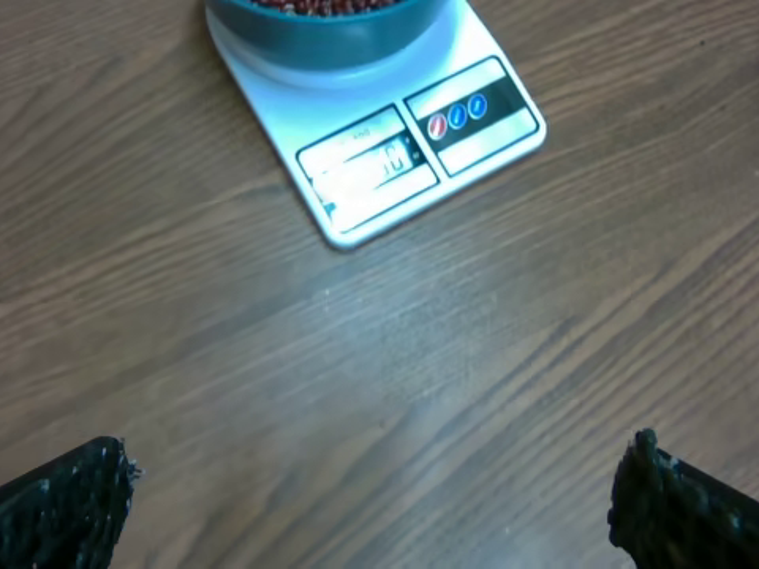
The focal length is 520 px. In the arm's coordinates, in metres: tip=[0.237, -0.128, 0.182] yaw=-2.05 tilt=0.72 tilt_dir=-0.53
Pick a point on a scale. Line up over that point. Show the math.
Scale: at (391, 128)
Spot straight below the gripper: (362, 438)
Offset right in the picture ≈ 0.013 m
Offset up in the picture ≈ 0.176 m
Picture right, in the arm's axes = (cos(yaw), sin(yaw)) = (cos(-2.05), sin(-2.05)) = (-0.461, -0.887)
Picture up, in the arm's axes = (-sin(yaw), cos(yaw)) = (0.887, -0.461)
Move = offset right * picture right + offset up * picture up = 0.013 * (-0.461, -0.887) + 0.176 * (0.887, -0.461) = (0.150, -0.093) m
Target = tip + move = (0.237, -0.128) + (0.150, -0.093) = (0.387, -0.221) m
Distance to move = sqrt(0.150^2 + (-0.093)^2) = 0.176 m
Lined up before the move (within 0.02 m)? 0.176 >= 0.02, so no
